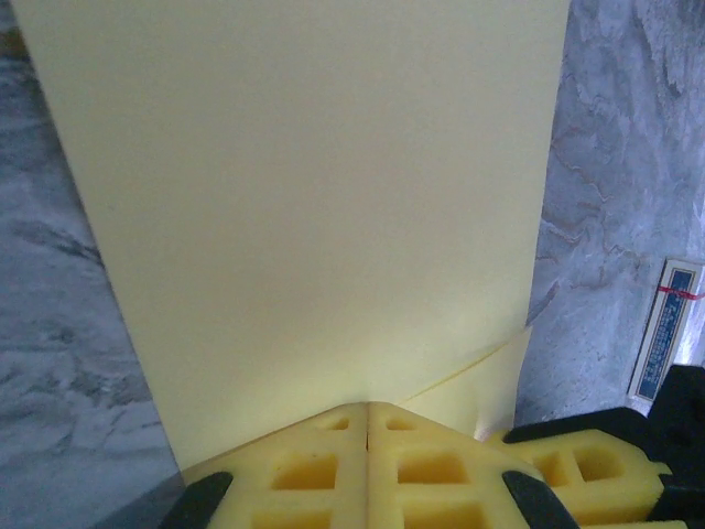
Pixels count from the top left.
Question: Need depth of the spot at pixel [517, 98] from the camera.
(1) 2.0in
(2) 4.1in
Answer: 2

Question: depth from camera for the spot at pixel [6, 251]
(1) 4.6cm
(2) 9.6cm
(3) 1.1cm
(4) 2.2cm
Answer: 1

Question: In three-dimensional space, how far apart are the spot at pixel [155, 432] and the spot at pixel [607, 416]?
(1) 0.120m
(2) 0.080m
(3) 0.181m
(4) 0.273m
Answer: 1

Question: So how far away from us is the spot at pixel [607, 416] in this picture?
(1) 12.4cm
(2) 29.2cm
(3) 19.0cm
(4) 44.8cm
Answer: 1

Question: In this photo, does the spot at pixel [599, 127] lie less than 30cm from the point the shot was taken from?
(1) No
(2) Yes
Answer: 2

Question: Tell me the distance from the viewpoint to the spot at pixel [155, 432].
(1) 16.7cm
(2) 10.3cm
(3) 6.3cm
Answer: 3

